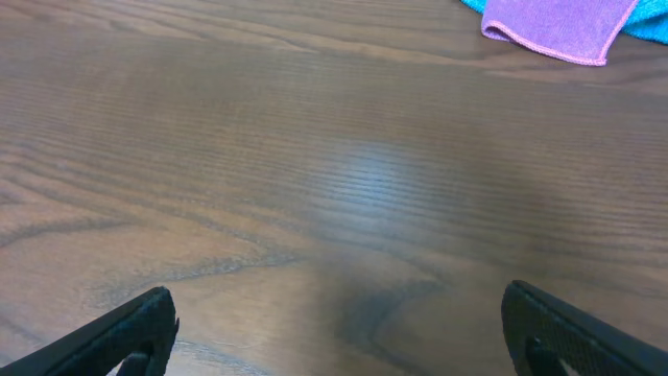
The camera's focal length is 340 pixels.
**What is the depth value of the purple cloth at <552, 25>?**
It's about 0.274 meters away.

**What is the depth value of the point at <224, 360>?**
It's about 0.170 meters away.

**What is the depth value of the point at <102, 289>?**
It's about 0.190 meters away.

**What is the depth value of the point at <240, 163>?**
It's about 0.232 meters away.

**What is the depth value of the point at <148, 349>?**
It's about 0.084 meters away.

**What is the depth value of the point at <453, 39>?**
It's about 0.294 meters away.

